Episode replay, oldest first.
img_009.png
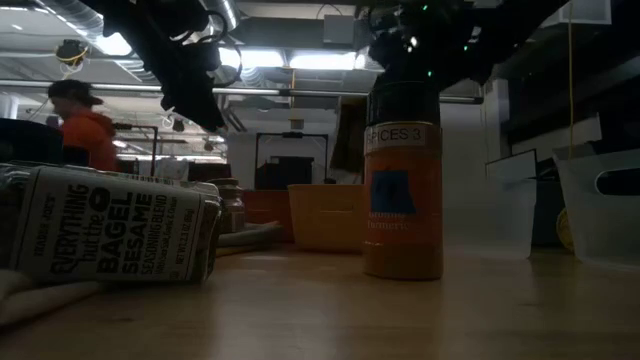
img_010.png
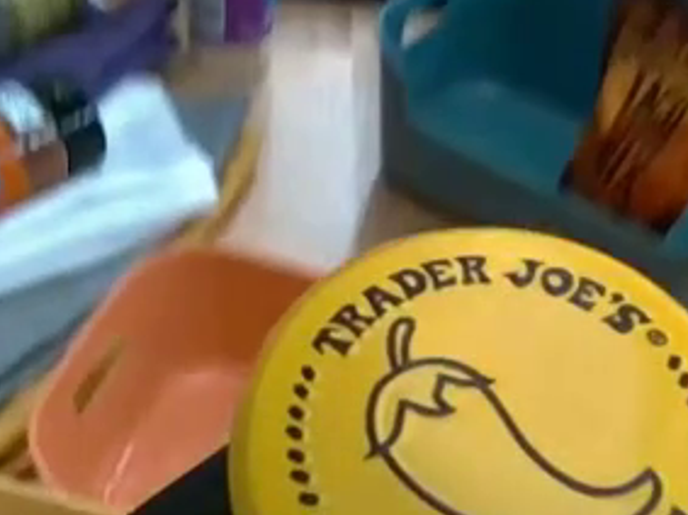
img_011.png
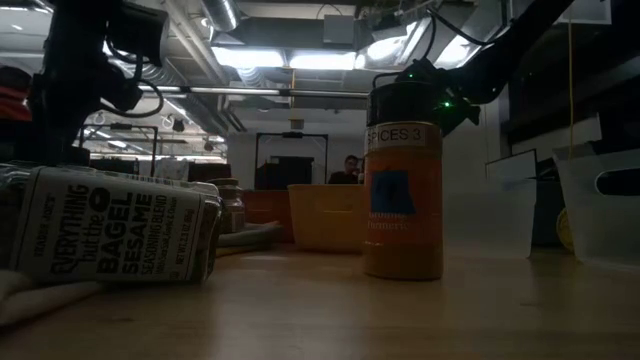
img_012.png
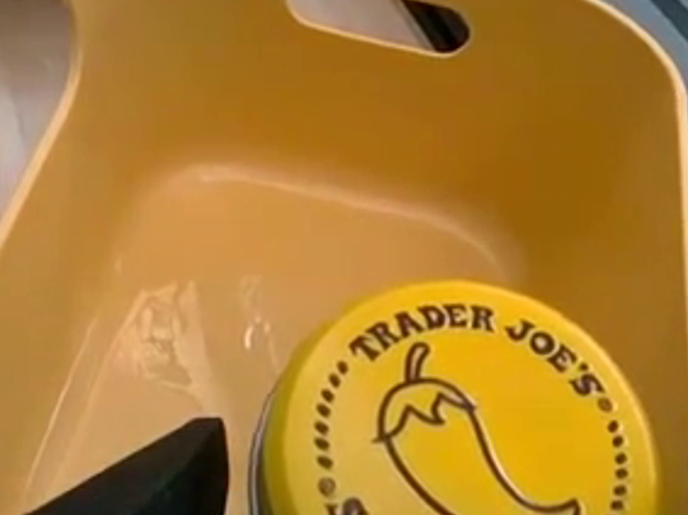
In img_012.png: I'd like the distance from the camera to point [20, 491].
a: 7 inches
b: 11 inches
a
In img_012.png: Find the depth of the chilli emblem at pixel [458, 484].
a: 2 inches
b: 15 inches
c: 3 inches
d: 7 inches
c
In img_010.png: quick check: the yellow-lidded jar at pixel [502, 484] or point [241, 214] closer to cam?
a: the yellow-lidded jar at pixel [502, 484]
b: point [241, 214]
a
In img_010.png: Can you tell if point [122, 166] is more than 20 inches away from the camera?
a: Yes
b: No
b
